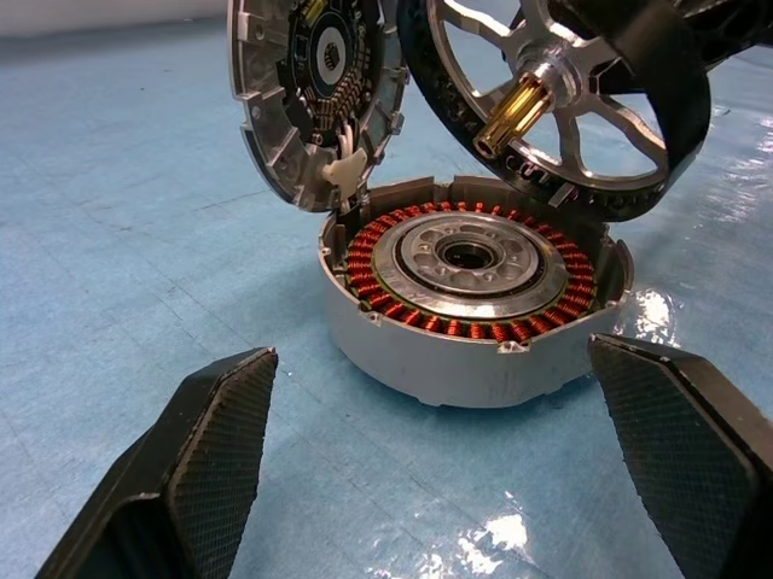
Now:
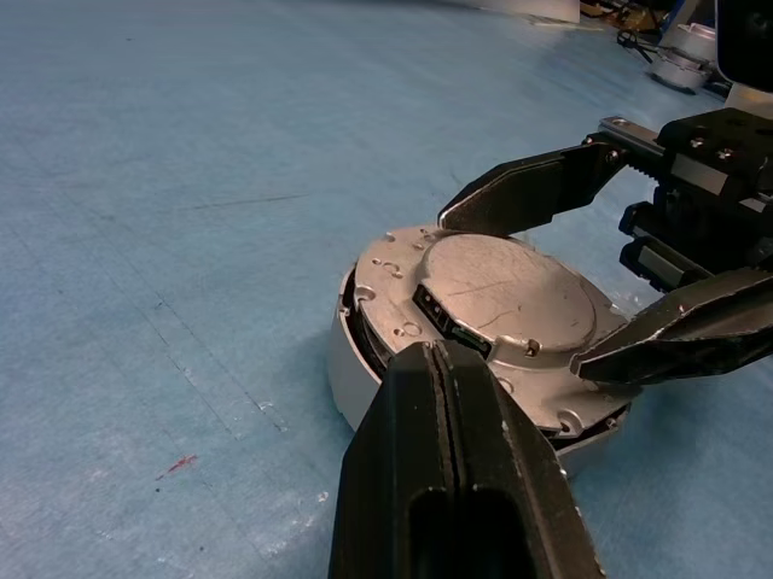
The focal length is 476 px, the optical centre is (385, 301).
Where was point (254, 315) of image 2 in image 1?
[260, 284]
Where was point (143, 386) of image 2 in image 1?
[159, 354]
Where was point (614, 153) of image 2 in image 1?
moved
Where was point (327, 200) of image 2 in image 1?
hidden
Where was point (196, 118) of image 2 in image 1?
[202, 137]
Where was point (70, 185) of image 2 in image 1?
[94, 209]
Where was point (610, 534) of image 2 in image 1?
hidden
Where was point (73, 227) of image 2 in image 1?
[97, 240]
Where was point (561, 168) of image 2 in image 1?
moved
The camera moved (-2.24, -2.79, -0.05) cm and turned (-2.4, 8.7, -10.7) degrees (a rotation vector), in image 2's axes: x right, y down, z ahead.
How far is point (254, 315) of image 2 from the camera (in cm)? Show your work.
Match in image 1: (260, 284)
Lens distortion: small
With the camera's turn undone = (260, 284) rotated by (2.4, -8.7, 10.7) degrees = (186, 231)
Shift in y = 231 - 315 = -84 px
Pixels from centre = 231 - 301 = -70 px
Depth = (focal length * move down - pixels from centre * move ahead) / shift = (476 * (-2.79) - (-70) * (-0.05)) / (-84) = (-1328.04 - 3.5) / (-84) = -1331.54 / (-84) = 15.9 cm
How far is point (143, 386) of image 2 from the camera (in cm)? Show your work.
Match in image 1: (159, 354)
Lens distortion: small
With the camera's turn undone = (159, 354) rotated by (2.4, -8.7, 10.7) degrees = (59, 284)
Shift in y = 284 - 386 = -102 px
Pixels from centre = 284 - 301 = -17 px
Depth = (focal length * move down - pixels from centre * move ahead) / shift = (476 * (-2.79) - (-17) * (-0.05)) / (-102) = (-1328.04 - 0.85) / (-102) = -1328.89 / (-102) = 13.0 cm
